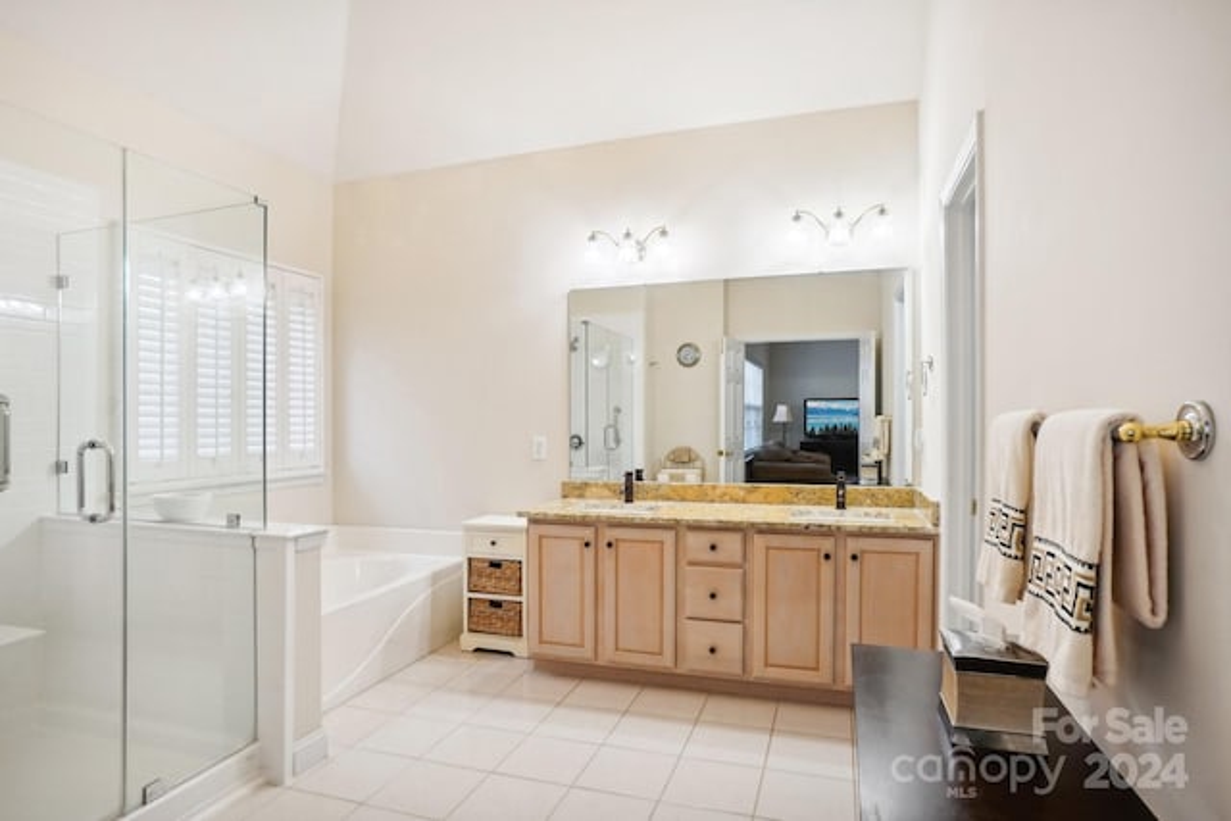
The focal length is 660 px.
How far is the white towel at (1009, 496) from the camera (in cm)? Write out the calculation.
Opposite edges: (1017, 411), (995, 603)
Physical span ≈ 36.8 cm
Span in pixels = √((1017 − 995)² + (603 − 411)²) = 193 px
Distance from the camera = focal length × physical span ÷ span in pixels = 660 × 36.8 ÷ 193 = 125.8 cm
